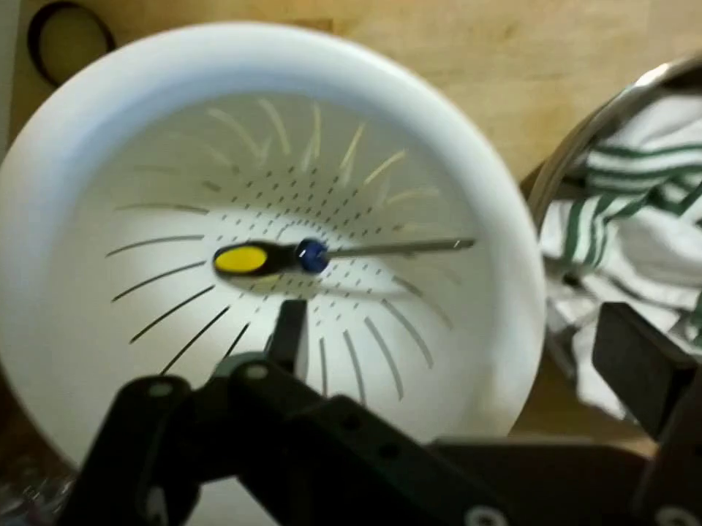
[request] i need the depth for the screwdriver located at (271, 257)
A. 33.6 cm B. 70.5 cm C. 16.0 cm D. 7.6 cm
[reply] A
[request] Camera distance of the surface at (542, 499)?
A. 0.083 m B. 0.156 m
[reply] A
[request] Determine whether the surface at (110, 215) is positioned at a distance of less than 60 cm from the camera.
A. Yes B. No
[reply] A
